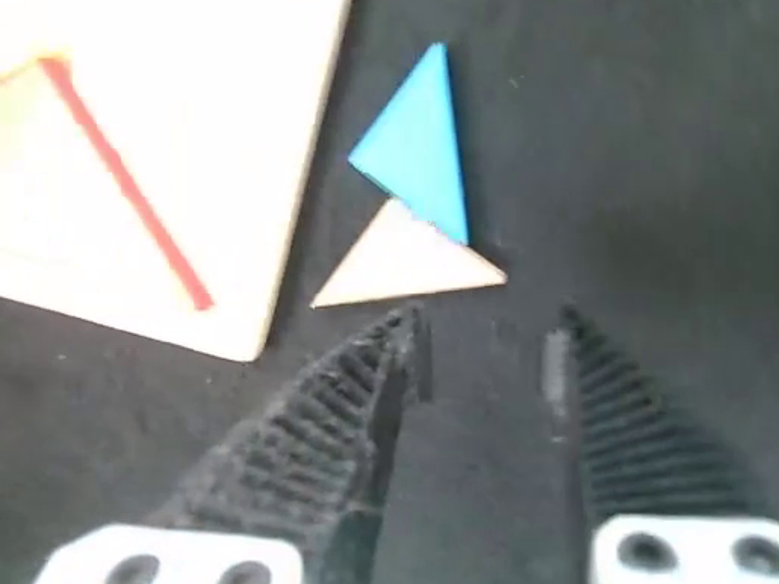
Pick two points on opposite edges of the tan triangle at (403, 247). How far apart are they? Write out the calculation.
Real span ≈ 2.5 cm
Opposite edges: (397, 198), (409, 295)
Apparent span = sqrt((409 - 397)^2 + (295 - 198)^2) = 98 px
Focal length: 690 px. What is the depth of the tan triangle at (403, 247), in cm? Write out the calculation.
Depth = focal length * real span / apparent span = 690 * 2.5 / 98 = 17.6 cm
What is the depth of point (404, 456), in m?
0.186
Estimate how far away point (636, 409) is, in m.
0.101
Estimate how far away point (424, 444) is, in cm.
18.7
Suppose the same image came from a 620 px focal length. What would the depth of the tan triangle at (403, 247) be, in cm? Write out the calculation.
Depth = focal length * real span / apparent span = 620 * 2.5 / 98 = 15.8 cm
